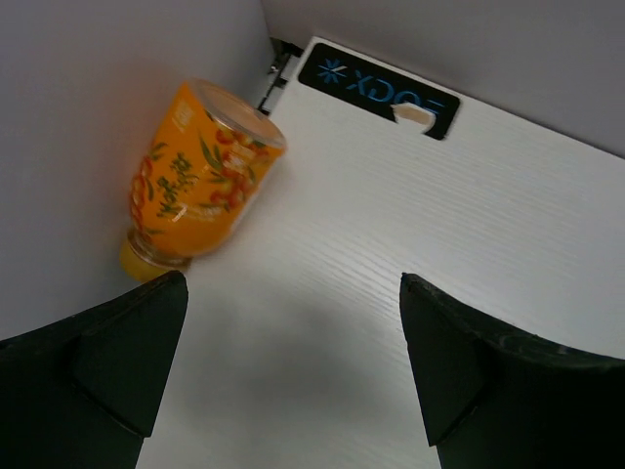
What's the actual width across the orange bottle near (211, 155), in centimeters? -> 5.9
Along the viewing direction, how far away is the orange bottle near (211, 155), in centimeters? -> 18.3
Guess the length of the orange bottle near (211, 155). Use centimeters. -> 12.0
